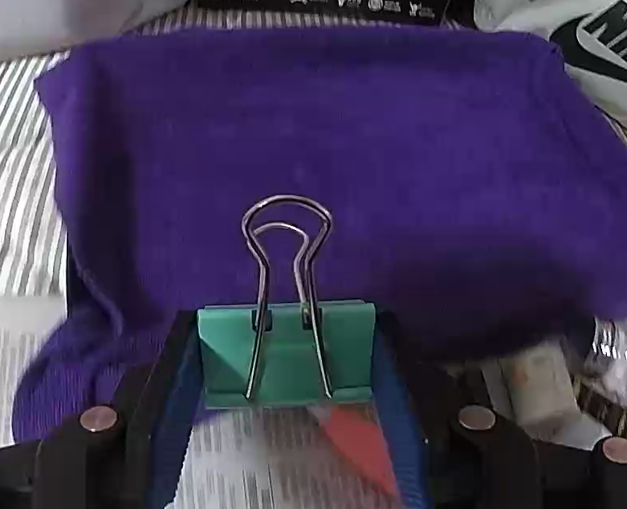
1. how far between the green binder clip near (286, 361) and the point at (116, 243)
around 12.5 cm
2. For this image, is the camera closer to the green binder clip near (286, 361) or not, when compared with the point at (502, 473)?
no
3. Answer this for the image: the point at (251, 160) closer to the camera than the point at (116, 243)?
no
